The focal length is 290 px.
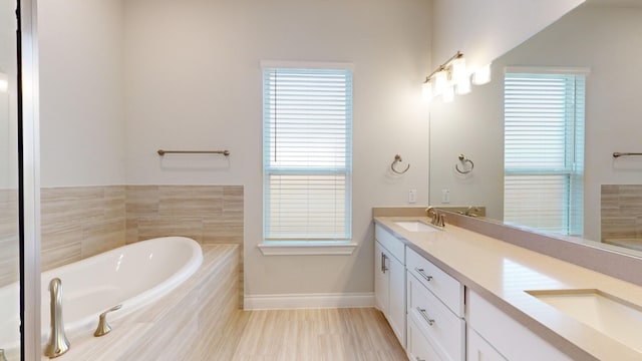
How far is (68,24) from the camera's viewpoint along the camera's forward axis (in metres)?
2.01

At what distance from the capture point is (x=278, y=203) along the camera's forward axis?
2.66 m

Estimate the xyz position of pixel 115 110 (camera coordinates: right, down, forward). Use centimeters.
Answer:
(-174, -59, 247)

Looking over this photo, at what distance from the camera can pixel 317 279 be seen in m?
2.67

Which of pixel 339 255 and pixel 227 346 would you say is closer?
pixel 227 346

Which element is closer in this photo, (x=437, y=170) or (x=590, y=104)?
(x=590, y=104)

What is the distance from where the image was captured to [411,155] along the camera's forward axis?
2.73 meters

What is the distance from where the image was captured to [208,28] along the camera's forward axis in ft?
8.51

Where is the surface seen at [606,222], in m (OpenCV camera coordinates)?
(1.19, 0.17, 1.21)

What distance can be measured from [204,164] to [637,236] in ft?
8.98

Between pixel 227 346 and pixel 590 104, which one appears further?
pixel 227 346

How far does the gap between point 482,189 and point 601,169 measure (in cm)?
82

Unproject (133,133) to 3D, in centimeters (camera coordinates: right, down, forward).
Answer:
(-167, -42, 259)

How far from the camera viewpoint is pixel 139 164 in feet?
8.54

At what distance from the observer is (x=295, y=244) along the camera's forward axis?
104 inches

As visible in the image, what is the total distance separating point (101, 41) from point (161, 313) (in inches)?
88.0

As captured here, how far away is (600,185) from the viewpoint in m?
1.24

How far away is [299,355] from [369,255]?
107 centimetres

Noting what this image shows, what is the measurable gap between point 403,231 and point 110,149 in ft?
8.02

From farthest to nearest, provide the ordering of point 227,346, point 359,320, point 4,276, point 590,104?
point 359,320 > point 227,346 > point 590,104 > point 4,276

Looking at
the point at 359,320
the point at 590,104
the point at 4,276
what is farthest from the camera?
the point at 359,320

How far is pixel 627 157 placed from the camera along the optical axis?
1.13m

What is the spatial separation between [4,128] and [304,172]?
1995 mm
